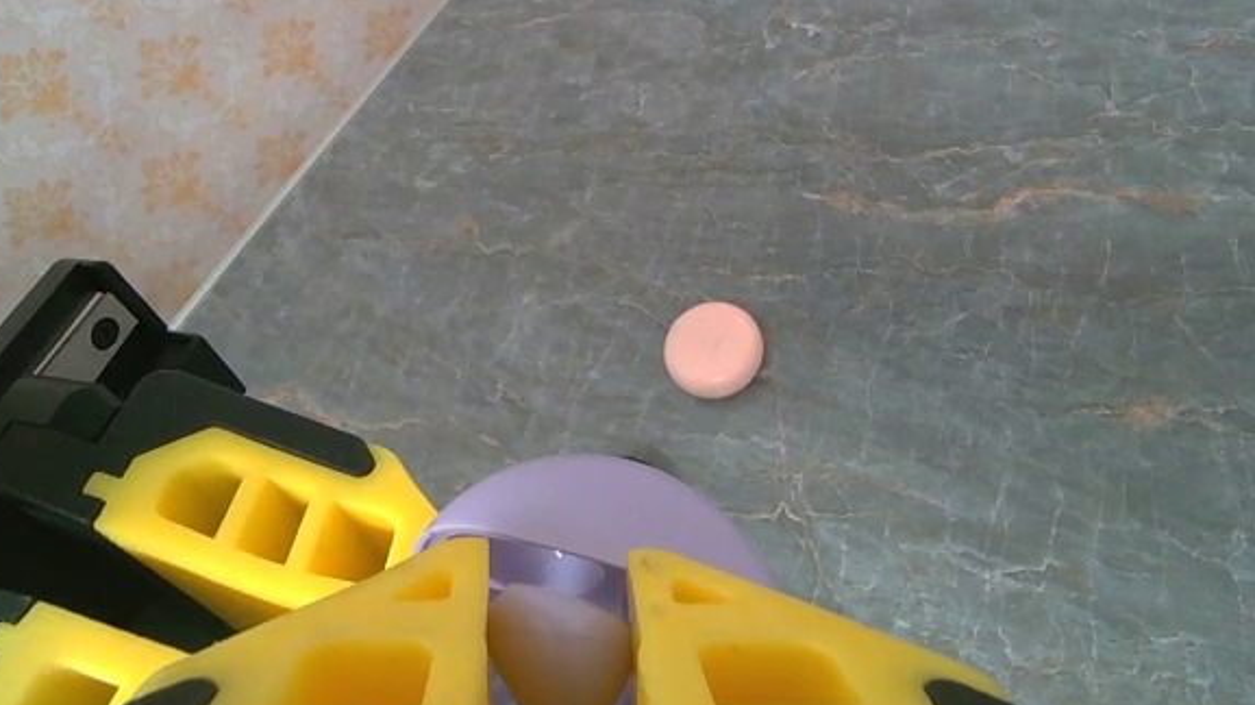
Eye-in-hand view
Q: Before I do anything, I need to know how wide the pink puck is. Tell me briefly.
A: 50 millimeters, roughly.
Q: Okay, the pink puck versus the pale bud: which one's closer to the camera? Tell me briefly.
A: The pale bud is nearer.
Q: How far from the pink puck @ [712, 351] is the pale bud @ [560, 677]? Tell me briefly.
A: ~339 millimeters
